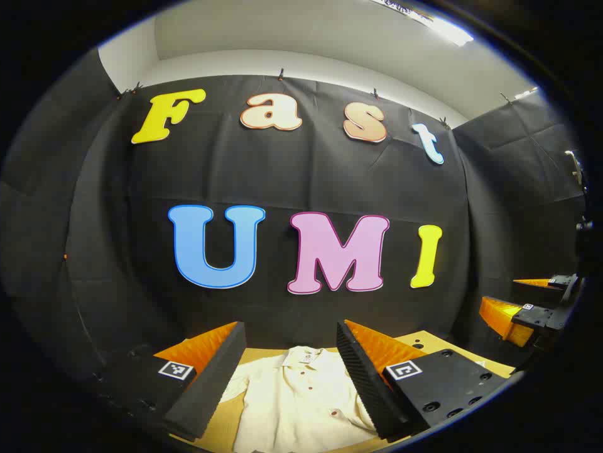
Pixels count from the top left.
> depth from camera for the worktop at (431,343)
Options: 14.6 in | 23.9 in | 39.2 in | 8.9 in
23.9 in
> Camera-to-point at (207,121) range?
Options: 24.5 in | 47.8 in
24.5 in
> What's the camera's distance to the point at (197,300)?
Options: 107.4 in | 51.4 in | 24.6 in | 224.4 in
24.6 in
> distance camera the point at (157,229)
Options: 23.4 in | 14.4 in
23.4 in
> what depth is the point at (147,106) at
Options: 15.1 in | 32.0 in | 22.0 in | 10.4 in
22.0 in
